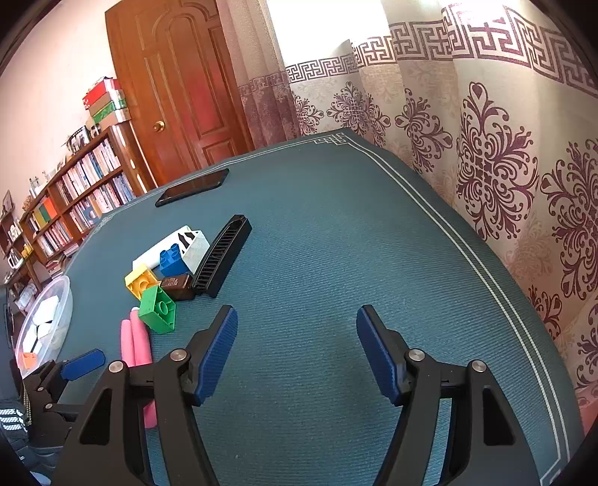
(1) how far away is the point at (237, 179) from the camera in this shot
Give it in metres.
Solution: 0.40 m
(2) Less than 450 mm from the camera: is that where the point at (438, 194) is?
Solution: yes
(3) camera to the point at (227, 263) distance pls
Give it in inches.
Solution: 8 in
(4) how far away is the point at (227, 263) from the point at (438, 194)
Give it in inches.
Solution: 10 in
